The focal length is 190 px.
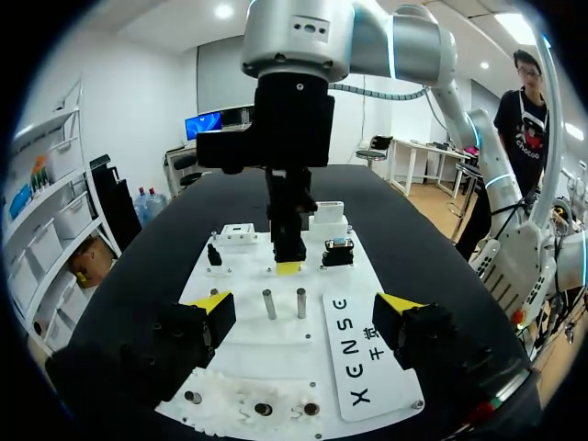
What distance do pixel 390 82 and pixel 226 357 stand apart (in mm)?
3015

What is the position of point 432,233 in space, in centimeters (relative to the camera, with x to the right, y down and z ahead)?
(25.5, 1.8, 32.2)

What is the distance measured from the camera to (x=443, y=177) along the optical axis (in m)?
2.904

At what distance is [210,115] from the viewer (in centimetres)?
233.2

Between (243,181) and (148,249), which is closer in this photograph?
(148,249)

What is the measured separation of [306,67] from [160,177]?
2.785 meters

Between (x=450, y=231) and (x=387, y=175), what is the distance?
1.374 meters

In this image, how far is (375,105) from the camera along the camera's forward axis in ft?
7.775

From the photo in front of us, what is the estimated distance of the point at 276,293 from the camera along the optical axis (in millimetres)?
213

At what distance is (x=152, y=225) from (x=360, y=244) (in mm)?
468

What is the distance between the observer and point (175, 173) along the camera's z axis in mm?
2291

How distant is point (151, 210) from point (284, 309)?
194.1 centimetres

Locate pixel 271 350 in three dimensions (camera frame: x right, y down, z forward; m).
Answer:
(-0.029, 0.116, 0.150)

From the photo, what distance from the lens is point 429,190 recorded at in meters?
2.659

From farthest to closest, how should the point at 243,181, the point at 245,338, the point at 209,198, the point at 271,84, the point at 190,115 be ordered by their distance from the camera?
1. the point at 190,115
2. the point at 243,181
3. the point at 209,198
4. the point at 245,338
5. the point at 271,84

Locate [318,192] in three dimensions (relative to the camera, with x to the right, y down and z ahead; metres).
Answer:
(0.040, -0.085, 0.506)

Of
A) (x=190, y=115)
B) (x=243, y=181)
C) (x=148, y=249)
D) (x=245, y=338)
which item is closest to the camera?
(x=245, y=338)

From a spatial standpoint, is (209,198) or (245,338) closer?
(245,338)

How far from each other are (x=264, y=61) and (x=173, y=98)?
3.138m

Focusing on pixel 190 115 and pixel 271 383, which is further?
pixel 190 115

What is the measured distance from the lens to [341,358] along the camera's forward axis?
0.141 metres

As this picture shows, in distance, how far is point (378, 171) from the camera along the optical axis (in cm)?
267.7

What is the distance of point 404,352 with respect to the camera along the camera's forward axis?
0.202 feet
